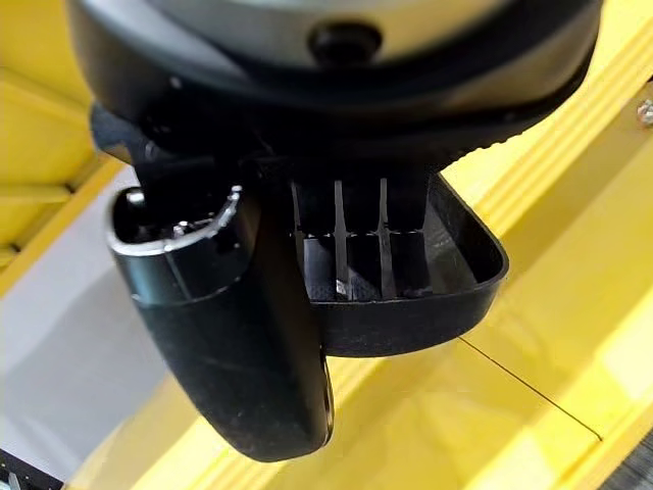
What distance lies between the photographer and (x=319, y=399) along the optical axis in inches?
3.27

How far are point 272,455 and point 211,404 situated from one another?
0.087 ft

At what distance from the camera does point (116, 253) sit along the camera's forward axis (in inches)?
2.12

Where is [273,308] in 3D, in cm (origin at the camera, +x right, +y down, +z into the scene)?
(-1.2, 1.2, 6.7)

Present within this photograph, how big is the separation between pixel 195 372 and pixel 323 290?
0.170ft

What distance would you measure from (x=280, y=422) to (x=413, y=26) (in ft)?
0.282

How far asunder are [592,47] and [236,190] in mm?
77

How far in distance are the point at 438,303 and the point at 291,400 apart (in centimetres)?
4.9

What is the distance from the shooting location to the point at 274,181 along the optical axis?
0.068 m

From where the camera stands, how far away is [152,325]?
62 millimetres

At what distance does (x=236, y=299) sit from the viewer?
0.202 feet

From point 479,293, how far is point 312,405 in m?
0.060

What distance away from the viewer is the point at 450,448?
1.461ft

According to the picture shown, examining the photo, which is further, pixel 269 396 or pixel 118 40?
pixel 269 396

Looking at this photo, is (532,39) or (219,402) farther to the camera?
(219,402)

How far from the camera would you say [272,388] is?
0.073 meters

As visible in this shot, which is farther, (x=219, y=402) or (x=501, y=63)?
(x=219, y=402)

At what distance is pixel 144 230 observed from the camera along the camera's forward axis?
0.060 meters

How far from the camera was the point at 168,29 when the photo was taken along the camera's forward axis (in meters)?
0.042

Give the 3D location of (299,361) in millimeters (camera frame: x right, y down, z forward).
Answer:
(-7, 26, 75)

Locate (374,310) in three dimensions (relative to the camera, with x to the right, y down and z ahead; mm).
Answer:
(14, 16, 88)
